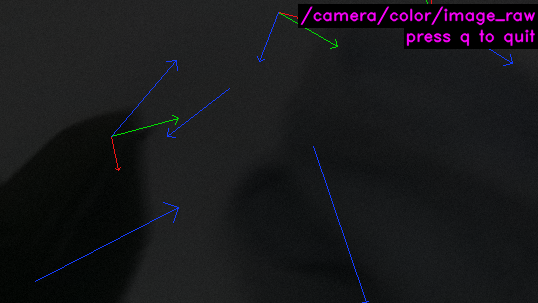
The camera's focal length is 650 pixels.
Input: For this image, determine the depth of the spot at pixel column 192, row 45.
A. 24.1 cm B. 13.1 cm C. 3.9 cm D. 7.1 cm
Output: A
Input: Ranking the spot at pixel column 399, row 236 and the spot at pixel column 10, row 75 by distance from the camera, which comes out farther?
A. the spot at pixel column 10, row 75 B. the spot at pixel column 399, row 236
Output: A
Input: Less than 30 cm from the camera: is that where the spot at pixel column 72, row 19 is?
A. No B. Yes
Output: B
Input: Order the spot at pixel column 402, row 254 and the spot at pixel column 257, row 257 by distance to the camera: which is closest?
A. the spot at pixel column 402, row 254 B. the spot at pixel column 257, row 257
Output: A
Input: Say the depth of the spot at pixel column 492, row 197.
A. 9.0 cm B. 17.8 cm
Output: B
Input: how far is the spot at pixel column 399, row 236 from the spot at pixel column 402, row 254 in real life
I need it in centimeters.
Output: 0.5 cm
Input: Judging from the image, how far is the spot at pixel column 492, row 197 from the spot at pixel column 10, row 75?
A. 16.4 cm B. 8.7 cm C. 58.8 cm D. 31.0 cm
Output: A
